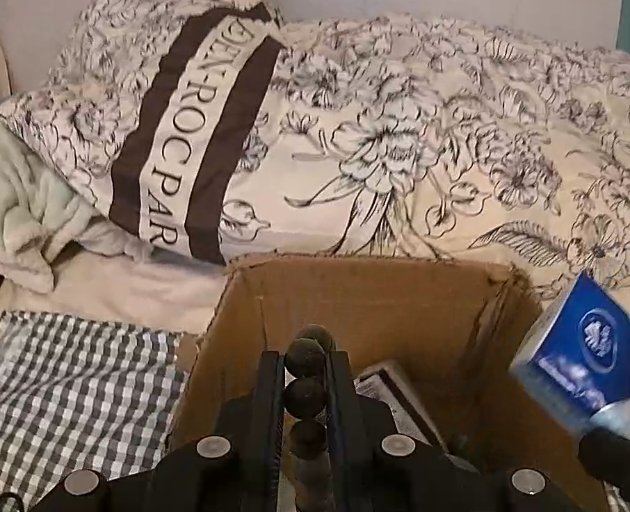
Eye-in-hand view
Of the flowered quilt seen at 457,156 and the brown cardboard box seen at 373,295, the more distant from the viewpoint is the flowered quilt.
The camera depth at pixel 592,36 is 90 centimetres.
The pack seen at 596,378 lies at roughly 12 centimetres from the camera.
The camera sees the checked cloth seen at 60,385 at a depth of 37 centimetres.
The distance from the camera to pixel 165,114 is 41 centimetres.
The distance between the lens and pixel 174,344 is 43 centimetres.
